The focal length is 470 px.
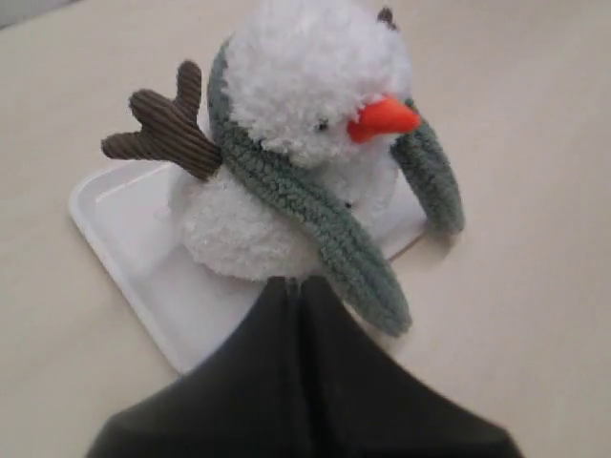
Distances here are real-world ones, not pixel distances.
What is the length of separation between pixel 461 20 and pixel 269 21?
1.358 ft

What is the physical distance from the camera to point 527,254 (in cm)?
36.5

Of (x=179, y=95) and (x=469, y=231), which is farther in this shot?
(x=469, y=231)

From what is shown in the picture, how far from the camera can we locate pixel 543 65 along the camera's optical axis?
1.713 ft

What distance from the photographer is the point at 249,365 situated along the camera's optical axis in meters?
0.07

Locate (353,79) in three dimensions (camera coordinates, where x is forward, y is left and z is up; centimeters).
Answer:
(22.3, -2.4, 6.1)

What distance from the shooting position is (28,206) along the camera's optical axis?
1.158 ft

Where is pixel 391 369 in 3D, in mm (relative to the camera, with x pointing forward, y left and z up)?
(76, -14, -26)

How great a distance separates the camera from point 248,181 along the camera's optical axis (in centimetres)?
24.9

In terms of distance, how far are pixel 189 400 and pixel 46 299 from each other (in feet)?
0.97

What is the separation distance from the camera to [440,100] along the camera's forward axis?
0.47m

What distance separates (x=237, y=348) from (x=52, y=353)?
0.26m

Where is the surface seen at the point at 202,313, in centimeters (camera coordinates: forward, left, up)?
(31.3, 6.7, -7.0)

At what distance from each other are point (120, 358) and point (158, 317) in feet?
0.10

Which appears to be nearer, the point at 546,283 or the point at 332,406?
the point at 332,406

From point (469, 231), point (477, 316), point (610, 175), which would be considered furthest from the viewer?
point (610, 175)

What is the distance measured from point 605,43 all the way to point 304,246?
1.665 feet

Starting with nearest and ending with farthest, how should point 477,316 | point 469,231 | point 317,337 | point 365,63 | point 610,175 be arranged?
point 317,337 < point 365,63 < point 477,316 < point 469,231 < point 610,175

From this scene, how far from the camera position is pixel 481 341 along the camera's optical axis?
1.045 ft

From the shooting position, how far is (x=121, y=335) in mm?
300

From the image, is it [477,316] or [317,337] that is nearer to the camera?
[317,337]

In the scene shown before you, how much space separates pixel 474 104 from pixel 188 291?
0.33m

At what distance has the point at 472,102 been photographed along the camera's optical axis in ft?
1.55
